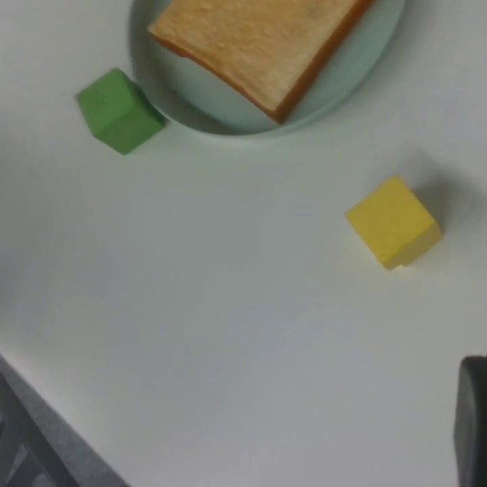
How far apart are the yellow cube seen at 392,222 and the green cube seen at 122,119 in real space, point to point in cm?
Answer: 18.6 cm.
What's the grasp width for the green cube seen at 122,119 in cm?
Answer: 4.0 cm.
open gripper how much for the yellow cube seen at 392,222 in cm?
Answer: 3.4 cm.
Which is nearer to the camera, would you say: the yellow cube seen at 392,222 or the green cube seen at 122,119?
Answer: The yellow cube.
